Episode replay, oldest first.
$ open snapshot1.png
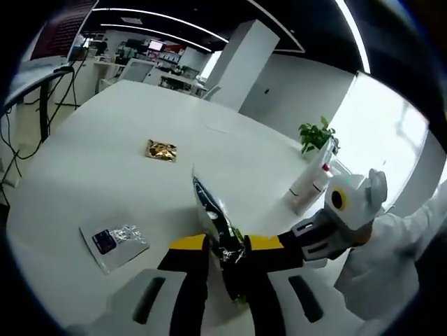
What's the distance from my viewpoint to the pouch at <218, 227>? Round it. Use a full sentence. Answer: The pouch at <218, 227> has a depth from the camera of 5 inches.
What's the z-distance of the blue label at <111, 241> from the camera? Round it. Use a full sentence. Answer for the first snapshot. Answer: The depth of the blue label at <111, 241> is 4 inches.
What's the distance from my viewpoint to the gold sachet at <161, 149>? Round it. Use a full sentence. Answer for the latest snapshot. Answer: Measured from the camera, the gold sachet at <161, 149> is 11 inches away.
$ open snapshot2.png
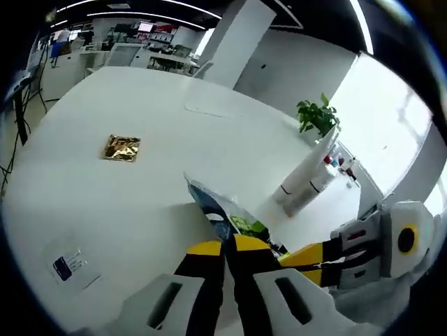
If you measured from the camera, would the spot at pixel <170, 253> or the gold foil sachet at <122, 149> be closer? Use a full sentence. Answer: Between the gold foil sachet at <122, 149> and the spot at pixel <170, 253>, the nearer to the camera turns out to be the spot at pixel <170, 253>.
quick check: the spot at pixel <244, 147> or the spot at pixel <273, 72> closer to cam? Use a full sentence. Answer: Looking at the spot at pixel <244, 147> and the spot at pixel <273, 72>, what sits nearer the lens is the spot at pixel <244, 147>.
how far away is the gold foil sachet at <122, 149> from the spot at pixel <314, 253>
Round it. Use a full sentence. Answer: The estimated distance from the gold foil sachet at <122, 149> to the spot at pixel <314, 253> is 12 inches.
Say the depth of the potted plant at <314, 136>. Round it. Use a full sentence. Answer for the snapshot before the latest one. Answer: The potted plant at <314, 136> is at a depth of 37 inches.
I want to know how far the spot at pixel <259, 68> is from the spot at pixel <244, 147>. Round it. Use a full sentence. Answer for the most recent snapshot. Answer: The vector from the spot at pixel <259, 68> to the spot at pixel <244, 147> has a length of 136 inches.
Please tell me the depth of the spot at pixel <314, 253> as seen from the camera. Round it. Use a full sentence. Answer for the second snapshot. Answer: The picture puts the spot at pixel <314, 253> at a depth of 4 inches.
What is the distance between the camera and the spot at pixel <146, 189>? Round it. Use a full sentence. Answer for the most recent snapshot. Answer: From the lens, the spot at pixel <146, 189> is about 7 inches away.
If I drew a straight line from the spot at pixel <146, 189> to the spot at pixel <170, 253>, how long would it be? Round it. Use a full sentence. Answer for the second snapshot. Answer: The 3D distance between the spot at pixel <146, 189> and the spot at pixel <170, 253> comes to 4 inches.
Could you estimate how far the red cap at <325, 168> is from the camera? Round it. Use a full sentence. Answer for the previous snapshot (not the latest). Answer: Measured from the camera, the red cap at <325, 168> is 12 inches away.
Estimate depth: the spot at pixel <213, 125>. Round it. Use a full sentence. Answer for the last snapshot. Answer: From the look of it, the spot at pixel <213, 125> is 16 inches from the camera.
